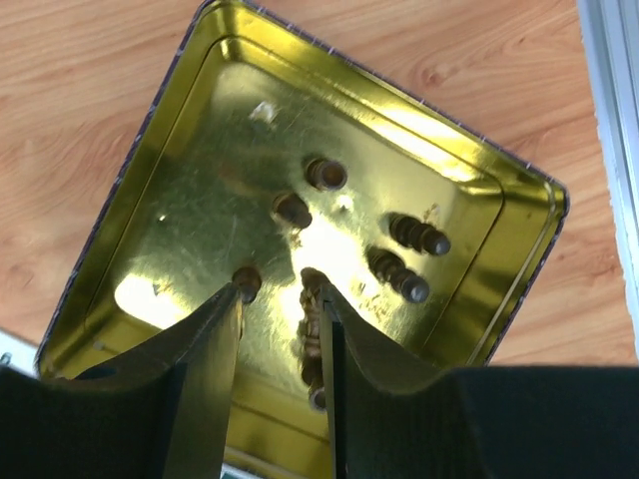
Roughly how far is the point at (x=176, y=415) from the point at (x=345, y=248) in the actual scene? ~16.3 centimetres.
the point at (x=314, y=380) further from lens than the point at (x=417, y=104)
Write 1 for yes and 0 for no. 1
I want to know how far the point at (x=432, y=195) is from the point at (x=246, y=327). ~12.0 centimetres.
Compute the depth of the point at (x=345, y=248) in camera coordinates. ~22.6 centimetres.
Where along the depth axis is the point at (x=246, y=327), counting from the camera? ~22.7 centimetres.
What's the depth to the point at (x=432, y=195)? ~22.7 centimetres.
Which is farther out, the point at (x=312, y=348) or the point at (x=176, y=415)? The point at (x=312, y=348).
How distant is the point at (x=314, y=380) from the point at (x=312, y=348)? ~1.6 centimetres.
